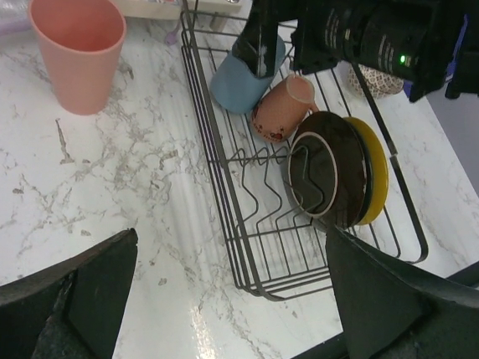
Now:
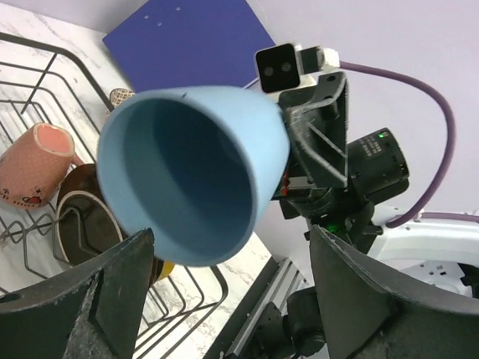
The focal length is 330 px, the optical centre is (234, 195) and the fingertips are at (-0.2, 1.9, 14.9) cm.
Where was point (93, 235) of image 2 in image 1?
[314, 172]
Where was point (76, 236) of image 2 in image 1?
[302, 169]
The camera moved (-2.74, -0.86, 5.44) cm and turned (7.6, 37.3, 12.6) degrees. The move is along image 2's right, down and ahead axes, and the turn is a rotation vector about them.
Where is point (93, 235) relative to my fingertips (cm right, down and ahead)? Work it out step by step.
Same point in image 1: (314, 172)
Lens distortion: small, but the parallax is too slight for a reliable depth
Depth ≈ 34.2 cm
Right of the camera = (x - centre x) * depth / focal length = (93 - 234) * 34.2 / 330 = -14.6 cm
Down from the camera = (y - centre y) * depth / focal length = (235 - 195) * 34.2 / 330 = 4.1 cm
From the fingertips = (right, down, depth) - fingertips = (-14.6, 4.1, 34.2) - (-0.2, 1.9, 14.9) = (-14.4, 2.2, 19.3) cm
If I closed now, would that point be between the fingertips? no
